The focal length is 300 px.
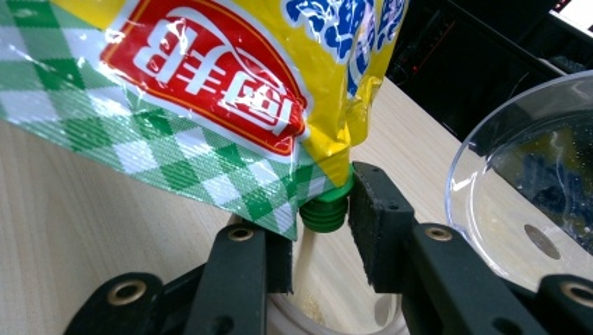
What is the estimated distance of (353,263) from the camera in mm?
230

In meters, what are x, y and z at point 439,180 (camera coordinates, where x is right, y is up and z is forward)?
(0.182, -0.016, 0.381)

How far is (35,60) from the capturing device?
4.8cm

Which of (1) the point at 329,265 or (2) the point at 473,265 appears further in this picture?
(1) the point at 329,265

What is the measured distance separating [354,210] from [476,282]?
1.80 inches

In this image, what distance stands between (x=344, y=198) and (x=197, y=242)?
0.12m

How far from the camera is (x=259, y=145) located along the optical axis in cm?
7.0

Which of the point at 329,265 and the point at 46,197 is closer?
the point at 46,197

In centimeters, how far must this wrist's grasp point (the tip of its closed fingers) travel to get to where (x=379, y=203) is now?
3.5

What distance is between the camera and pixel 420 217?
30.8 centimetres

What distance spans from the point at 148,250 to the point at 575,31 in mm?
1798

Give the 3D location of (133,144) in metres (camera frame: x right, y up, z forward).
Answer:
(-0.030, 0.004, 0.056)

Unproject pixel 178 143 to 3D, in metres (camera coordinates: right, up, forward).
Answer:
(-0.024, 0.005, 0.061)

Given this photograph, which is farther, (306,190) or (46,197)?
(46,197)

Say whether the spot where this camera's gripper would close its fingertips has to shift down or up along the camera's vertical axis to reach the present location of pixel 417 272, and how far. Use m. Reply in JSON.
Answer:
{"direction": "down", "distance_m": 0.017}

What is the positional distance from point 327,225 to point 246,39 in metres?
0.06

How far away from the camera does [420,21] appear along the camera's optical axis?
1851 mm

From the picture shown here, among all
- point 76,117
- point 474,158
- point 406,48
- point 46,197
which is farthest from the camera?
point 406,48

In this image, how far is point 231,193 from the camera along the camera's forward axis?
0.07 m

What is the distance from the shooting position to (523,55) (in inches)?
40.50

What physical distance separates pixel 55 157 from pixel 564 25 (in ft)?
6.02

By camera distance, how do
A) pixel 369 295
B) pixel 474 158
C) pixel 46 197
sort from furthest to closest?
pixel 369 295, pixel 46 197, pixel 474 158

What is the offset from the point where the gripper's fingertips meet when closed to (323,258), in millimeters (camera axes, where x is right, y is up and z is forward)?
(12, -58, 108)

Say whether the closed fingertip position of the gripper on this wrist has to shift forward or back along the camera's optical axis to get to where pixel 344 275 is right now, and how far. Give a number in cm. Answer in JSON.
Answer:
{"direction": "forward", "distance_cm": 10.7}

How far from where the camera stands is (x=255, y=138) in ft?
0.23

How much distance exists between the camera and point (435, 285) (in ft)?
0.20

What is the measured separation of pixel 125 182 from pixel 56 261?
6.0cm
